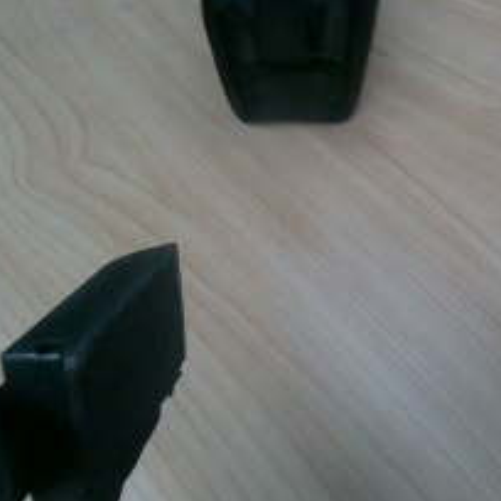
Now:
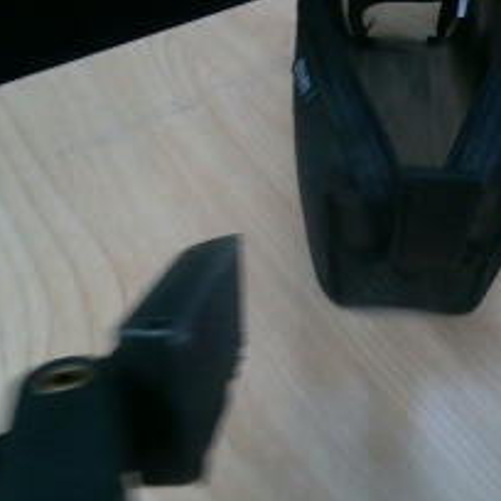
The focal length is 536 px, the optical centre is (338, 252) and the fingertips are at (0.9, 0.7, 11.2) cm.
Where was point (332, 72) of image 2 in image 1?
out of view
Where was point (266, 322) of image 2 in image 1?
[190, 135]
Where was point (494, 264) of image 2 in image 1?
[355, 75]
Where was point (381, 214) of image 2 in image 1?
[256, 24]
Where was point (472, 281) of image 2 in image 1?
[340, 90]
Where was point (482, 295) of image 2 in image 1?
[352, 107]
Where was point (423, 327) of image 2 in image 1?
[310, 133]
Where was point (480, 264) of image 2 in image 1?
[343, 76]
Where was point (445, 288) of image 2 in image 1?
[322, 100]
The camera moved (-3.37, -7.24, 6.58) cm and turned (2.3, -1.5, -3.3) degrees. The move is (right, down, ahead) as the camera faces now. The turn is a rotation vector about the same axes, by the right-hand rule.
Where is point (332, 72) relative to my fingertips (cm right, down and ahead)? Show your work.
Same point in image 1: out of view, so can't triangulate
Depth ≈ 15.3 cm
Right of the camera = (x − centre x) × depth / focal length = (332 − 338) × 15.3 / 536 = -0.2 cm
Down from the camera = (y − centre y) × depth / focal length = (72 − 252) × 15.3 / 536 = -5.1 cm
Offset = (right, down, depth) − fingertips = (-0.2, -5.1, 15.3) − (0.9, 0.7, 11.2) = (-1.1, -5.8, 4.1) cm
Between the fingers? no
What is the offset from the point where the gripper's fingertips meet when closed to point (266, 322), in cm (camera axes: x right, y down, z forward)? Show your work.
Same point in image 1: (190, 135)
Lens distortion: small
With the camera's turn undone = (190, 135) rotated by (-2.3, 1.5, 3.3) degrees = (212, 150)
Disparity in y = 150 − 322 = -172 px
Pixels from centre = 150 − 252 = -102 px
Depth = (focal length × move down − pixels from centre × move ahead) / disparity = (536 × (-7.24) − (-102) × 6.58) / (-172) = (-3880.64 − (-671.16)) / (-172) = -3209.48 / (-172) = 18.7 cm
Right of the camera = (x − centre x) × depth / focal length = (266 − 338) × 18.7 / 536 = -2.5 cm
Down from the camera = (y − centre y) × depth / focal length = (322 − 252) × 18.7 / 536 = 2.4 cm
Offset = (right, down, depth) − fingertips = (-2.5, 2.4, 18.7) − (0.9, 0.7, 11.2) = (-3.4, 1.7, 7.5) cm
Between the fingers? no
